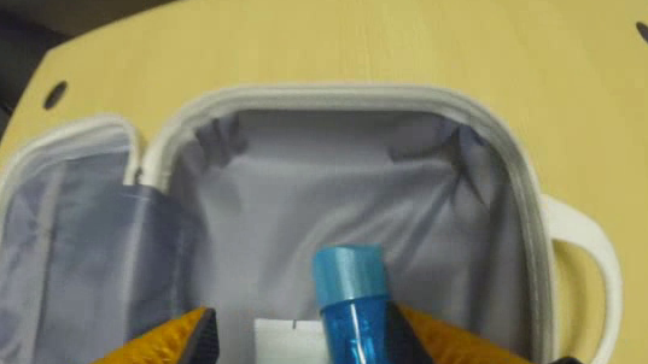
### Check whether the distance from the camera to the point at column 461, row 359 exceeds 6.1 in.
no

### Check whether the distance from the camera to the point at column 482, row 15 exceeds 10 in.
yes

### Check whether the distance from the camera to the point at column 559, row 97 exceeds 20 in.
no

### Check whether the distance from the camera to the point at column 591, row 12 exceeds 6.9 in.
yes

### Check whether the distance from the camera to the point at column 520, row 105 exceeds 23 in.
no

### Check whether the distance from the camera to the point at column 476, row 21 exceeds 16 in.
no

